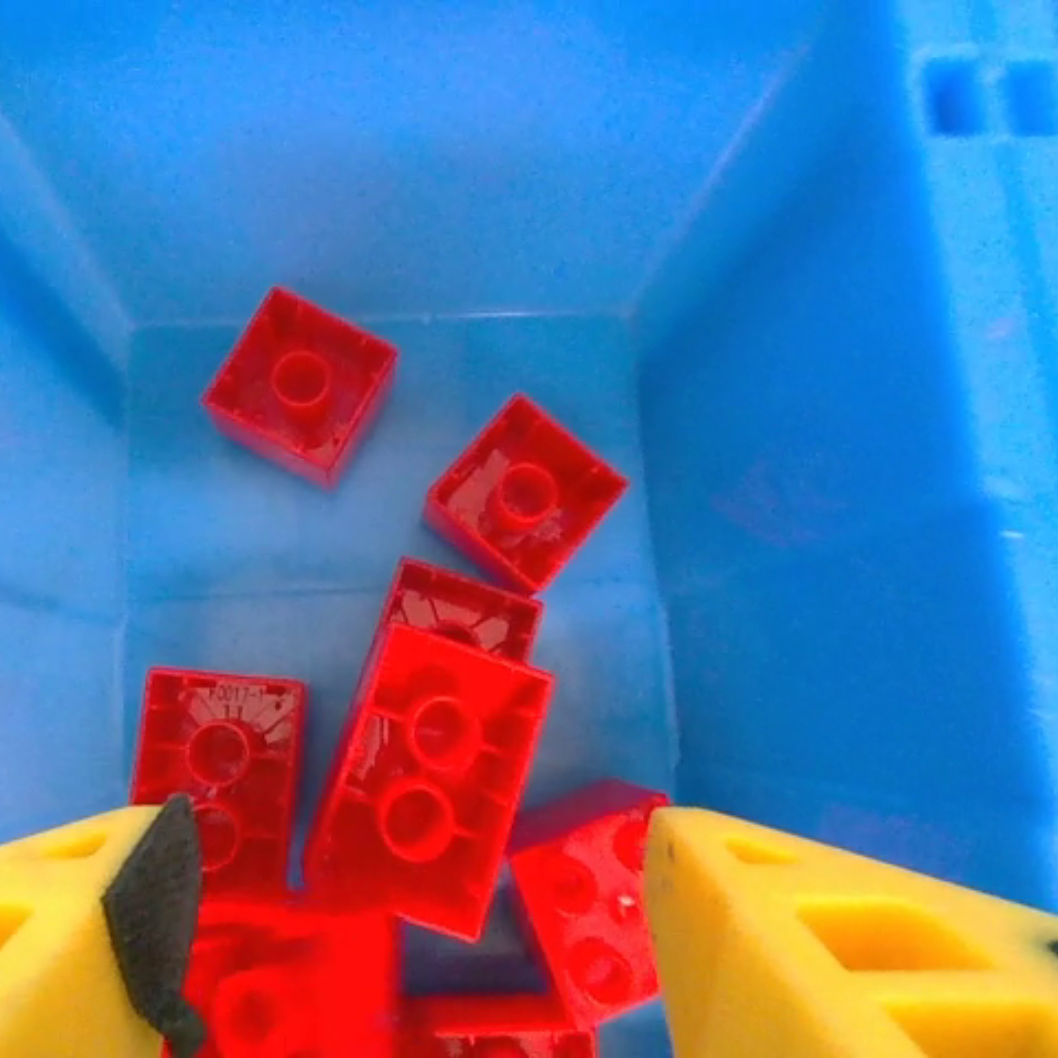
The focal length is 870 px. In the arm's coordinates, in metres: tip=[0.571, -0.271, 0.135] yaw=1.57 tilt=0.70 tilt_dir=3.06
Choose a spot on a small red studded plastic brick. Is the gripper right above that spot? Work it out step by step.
Small red studded plastic brick: at (300, 386)
Spot straight below the gripper: (392, 815)
Offset right in the image ~ -0.020 m
Offset up in the image ~ 0.088 m
Image right, in the arm's axes = (cos(yaw), sin(yaw)) = (cos(1.57), sin(1.57)) = (0.001, 1.000)
Image up, in the arm's axes = (-sin(yaw), cos(yaw)) = (-1.000, 0.001)
Move = offset right * image right + offset up * image up = -0.020 * (0.001, 1.000) + 0.088 * (-1.000, 0.001) = (-0.088, -0.020) m
Target = tip + move = (0.571, -0.271) + (-0.088, -0.020) = (0.483, -0.291) m
Length of the move = sqrt((-0.088)**2 + (-0.020)**2) = 0.090 m
Lined up (within 0.02 m)? 0.090 >= 0.02, so no
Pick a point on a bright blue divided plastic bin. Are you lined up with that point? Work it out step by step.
Bright blue divided plastic bin: at (772, 243)
Spot straight below the gripper: (392, 815)
Offset right in the image ~ 0.063 m
Offset up in the image ~ 0.094 m
Image right, in the arm's axes = (cos(yaw), sin(yaw)) = (cos(1.57), sin(1.57)) = (0.001, 1.000)
Image up, in the arm's axes = (-sin(yaw), cos(yaw)) = (-1.000, 0.001)
Move = offset right * image right + offset up * image up = 0.063 * (0.001, 1.000) + 0.094 * (-1.000, 0.001) = (-0.094, 0.063) m
Target = tip + move = (0.571, -0.271) + (-0.094, 0.063) = (0.477, -0.208) m
Length of the move = sqrt((-0.094)**2 + 0.063**2) = 0.113 m
Lined up (within 0.02 m)? 0.113 >= 0.02, so no
